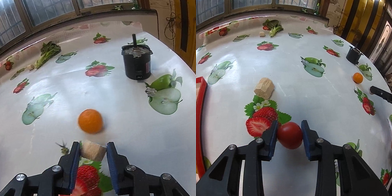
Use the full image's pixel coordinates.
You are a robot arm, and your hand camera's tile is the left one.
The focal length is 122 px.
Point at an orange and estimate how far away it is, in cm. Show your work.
Pixel: (90, 120)
Edges: (77, 121), (103, 121)
Span in the image = 103 - 77 = 26 px
Actual span ~ 3.6 cm
Depth = focal length * actual span / span in the image = 122 * 3.6 / 26 = 16.9 cm
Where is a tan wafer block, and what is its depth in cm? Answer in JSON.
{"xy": [93, 153], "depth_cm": 10.9}
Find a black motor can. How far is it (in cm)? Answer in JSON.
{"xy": [137, 63], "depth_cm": 20.4}
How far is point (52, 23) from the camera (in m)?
1.008
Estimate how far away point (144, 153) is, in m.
0.139
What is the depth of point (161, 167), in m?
0.119
